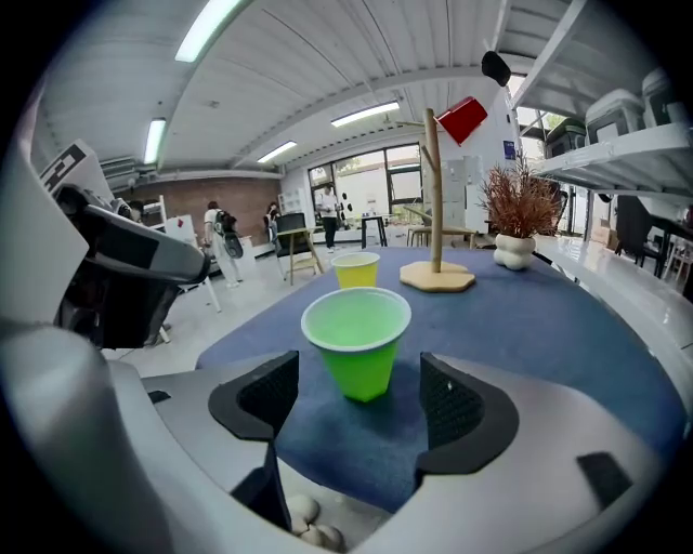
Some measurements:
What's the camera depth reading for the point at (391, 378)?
~5.2 in

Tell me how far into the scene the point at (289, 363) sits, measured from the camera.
~3.0 in

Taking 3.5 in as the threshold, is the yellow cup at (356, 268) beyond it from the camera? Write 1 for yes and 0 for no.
1

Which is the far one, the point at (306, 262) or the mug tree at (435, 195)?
The point at (306, 262)

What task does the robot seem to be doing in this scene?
It seems to be handling cups on a table, with a green one positioned between its jaws.

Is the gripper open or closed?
The gripper is open, with a wide gap between its two jaws.

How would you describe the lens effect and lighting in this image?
It is a brightly lit indoor view with strong fisheye distortion and dark corners.

